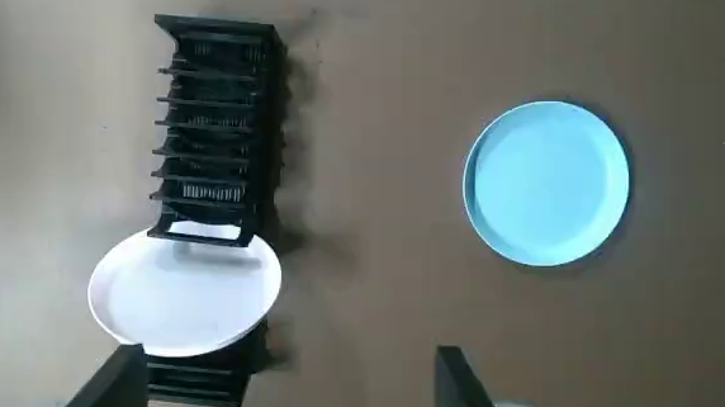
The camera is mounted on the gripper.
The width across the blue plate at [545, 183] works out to 0.185 m.
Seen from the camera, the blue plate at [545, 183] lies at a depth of 0.560 m.
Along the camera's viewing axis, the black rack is 0.531 m out.
